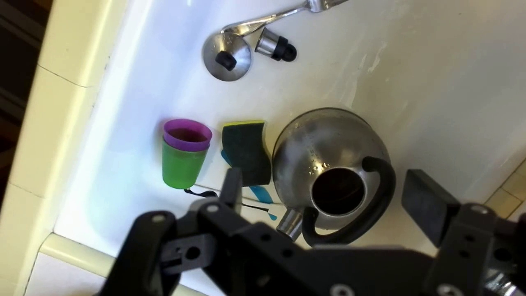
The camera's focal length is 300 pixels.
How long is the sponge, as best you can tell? 4.6 inches
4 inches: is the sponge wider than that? no
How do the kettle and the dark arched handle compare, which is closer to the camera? the dark arched handle
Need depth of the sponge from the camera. 20.1 inches
